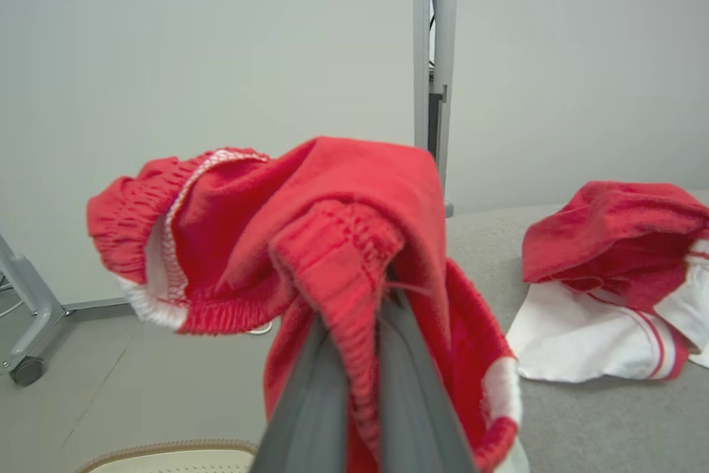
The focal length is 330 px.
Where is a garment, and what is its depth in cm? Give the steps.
Position in the image: (637, 262)
Edge pixels: (633, 183), (634, 377)
Apparent size = sqrt((634 - 633)**2 + (377 - 183)**2) = 194 px
Actual size ~ 13.8 cm
Depth = focal length * actual size / apparent size = 330 * 13.8 / 194 = 23.5 cm
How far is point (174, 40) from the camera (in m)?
0.57
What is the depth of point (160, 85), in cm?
60.2
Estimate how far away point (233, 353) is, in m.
0.76
